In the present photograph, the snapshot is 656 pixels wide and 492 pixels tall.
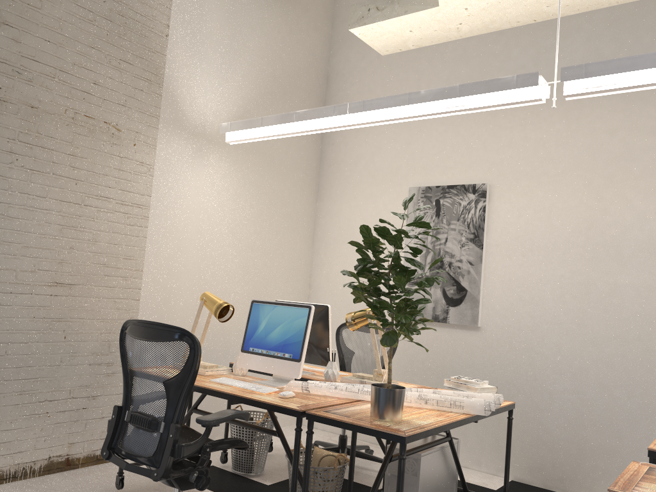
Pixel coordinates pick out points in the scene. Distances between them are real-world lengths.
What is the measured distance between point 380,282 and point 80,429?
8.15ft

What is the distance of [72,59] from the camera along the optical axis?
3.70 m

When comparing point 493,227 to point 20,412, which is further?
point 493,227

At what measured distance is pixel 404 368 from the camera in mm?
5021

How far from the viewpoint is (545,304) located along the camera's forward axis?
14.3 feet

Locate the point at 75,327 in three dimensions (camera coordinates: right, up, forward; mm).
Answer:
(-1668, -482, 3759)

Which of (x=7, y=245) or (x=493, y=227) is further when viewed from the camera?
(x=493, y=227)

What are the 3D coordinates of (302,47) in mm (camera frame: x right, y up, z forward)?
(-254, 2028, 5563)

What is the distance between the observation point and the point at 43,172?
357 centimetres

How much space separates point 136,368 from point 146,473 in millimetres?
490

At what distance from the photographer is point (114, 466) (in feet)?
12.8

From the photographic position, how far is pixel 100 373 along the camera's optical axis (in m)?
3.91

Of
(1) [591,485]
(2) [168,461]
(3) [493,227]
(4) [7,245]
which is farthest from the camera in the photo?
(3) [493,227]

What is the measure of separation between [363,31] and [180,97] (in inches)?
59.7

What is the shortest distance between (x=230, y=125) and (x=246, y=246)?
119cm

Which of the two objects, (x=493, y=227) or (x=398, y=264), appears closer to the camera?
(x=398, y=264)

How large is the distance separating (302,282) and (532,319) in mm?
2229

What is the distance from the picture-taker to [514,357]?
4.46 metres

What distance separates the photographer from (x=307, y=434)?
2627mm

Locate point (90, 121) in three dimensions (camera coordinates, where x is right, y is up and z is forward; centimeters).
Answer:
(-159, 89, 381)

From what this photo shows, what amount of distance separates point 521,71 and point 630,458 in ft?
10.0

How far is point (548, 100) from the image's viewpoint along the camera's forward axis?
4.53 m

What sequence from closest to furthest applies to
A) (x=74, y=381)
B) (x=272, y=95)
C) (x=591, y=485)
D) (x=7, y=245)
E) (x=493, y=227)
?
(x=7, y=245) → (x=74, y=381) → (x=591, y=485) → (x=493, y=227) → (x=272, y=95)
